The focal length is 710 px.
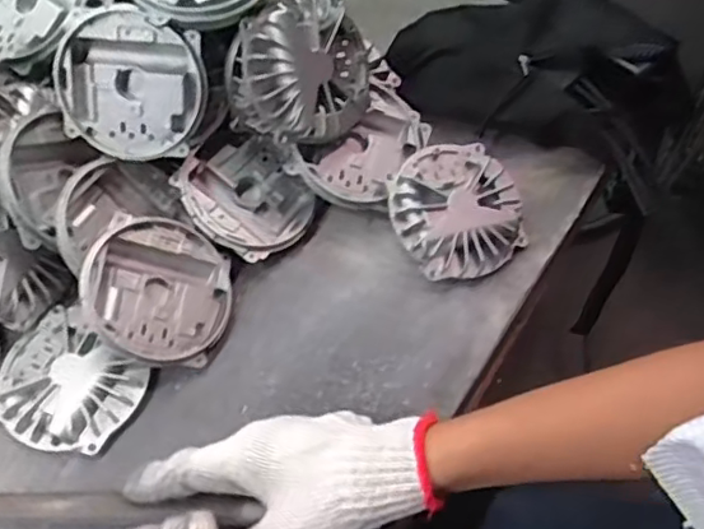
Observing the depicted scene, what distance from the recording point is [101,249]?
1.702 ft

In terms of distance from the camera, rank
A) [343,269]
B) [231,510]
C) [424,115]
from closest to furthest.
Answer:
1. [231,510]
2. [343,269]
3. [424,115]

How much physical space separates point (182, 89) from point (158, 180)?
0.266ft

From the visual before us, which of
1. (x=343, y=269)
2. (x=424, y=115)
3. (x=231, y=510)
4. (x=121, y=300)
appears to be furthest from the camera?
(x=424, y=115)

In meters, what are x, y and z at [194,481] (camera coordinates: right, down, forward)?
(-0.097, 0.133, 0.437)

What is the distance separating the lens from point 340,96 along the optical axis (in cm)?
55.9

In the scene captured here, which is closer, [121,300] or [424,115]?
[121,300]

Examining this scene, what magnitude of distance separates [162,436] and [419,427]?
0.657 feet

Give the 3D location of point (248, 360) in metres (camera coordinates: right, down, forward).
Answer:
(-0.078, 0.072, 0.540)

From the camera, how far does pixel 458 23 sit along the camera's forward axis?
68.2 centimetres

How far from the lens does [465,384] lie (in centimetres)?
52.7

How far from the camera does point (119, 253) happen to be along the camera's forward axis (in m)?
0.528

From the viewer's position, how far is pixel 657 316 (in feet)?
4.775

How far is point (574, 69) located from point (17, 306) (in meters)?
0.500

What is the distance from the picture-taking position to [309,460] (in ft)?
1.348

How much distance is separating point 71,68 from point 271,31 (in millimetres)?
154

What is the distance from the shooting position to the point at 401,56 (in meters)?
0.673

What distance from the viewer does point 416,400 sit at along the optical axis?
1.719ft

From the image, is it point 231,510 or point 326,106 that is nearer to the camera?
point 231,510

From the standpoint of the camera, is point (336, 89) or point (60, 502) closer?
point (60, 502)

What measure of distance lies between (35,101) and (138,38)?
10.2cm

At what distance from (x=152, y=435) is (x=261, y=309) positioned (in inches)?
4.91

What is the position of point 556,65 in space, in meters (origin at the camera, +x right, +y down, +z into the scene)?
(0.180, -0.174, 0.623)
